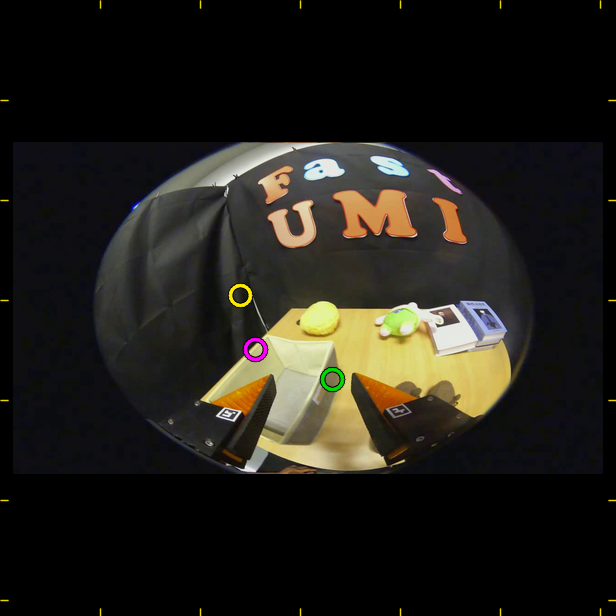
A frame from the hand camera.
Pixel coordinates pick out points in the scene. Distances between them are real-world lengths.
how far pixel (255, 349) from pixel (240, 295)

They're about 27.8 inches apart.

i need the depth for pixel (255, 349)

13.3 inches, roughly.

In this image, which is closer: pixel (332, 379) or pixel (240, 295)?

pixel (332, 379)

